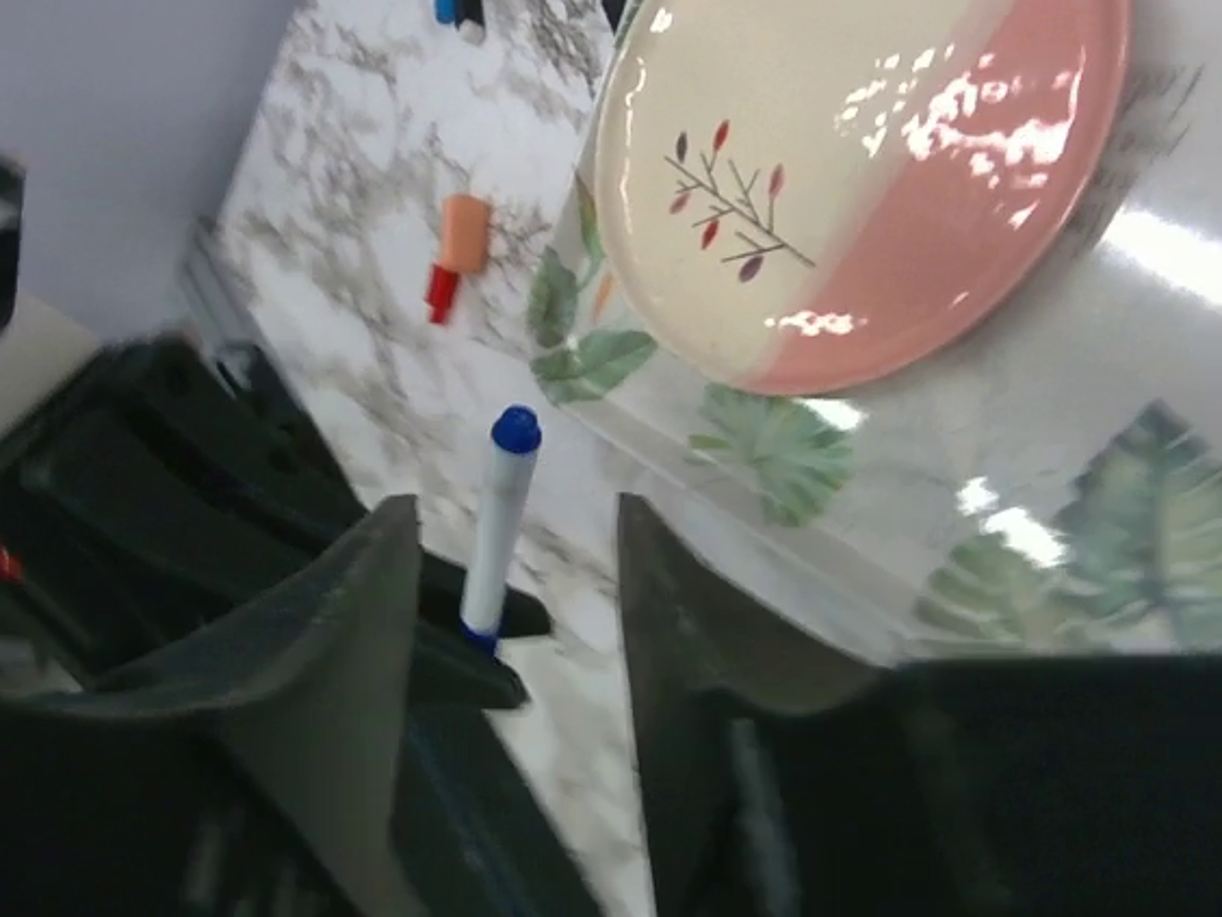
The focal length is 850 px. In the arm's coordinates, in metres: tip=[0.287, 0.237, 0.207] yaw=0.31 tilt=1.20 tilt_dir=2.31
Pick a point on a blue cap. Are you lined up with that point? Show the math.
Blue cap: pixel (514, 430)
Spot straight below the gripper: (956, 511)
Gap right in the image: about -0.013 m
Gap up in the image: about 0.017 m
Image right, in the arm's axes = (cos(yaw), sin(yaw)) = (cos(0.31), sin(0.31)) = (0.952, 0.305)
Image up, in the arm's axes = (-sin(yaw), cos(yaw)) = (-0.305, 0.952)
Move = gap right * image right + gap up * image up = -0.013 * (0.952, 0.305) + 0.017 * (-0.305, 0.952) = (-0.018, 0.012) m
New position = tip + move = (0.287, 0.237) + (-0.018, 0.012) = (0.269, 0.249) m
Distance to move = sqrt((-0.018)^2 + 0.012^2) = 0.022 m
Lined up (within 0.02 m)? 0.022 >= 0.02, so no
